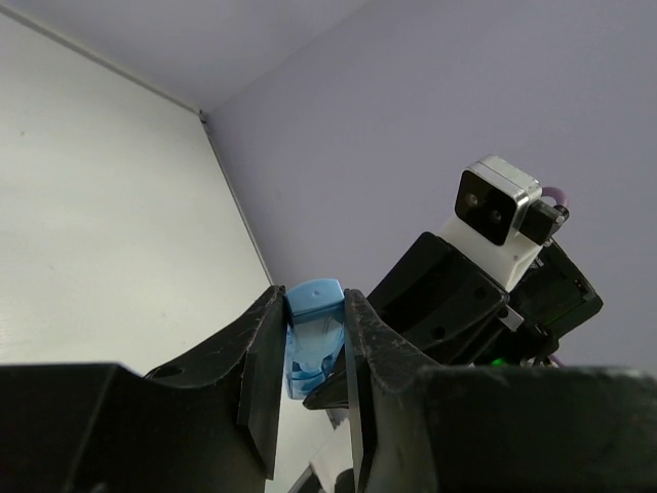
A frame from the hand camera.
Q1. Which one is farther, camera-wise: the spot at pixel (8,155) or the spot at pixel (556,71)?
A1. spot at pixel (556,71)

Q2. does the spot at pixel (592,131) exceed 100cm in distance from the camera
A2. No.

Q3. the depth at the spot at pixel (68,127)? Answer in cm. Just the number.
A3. 49.4

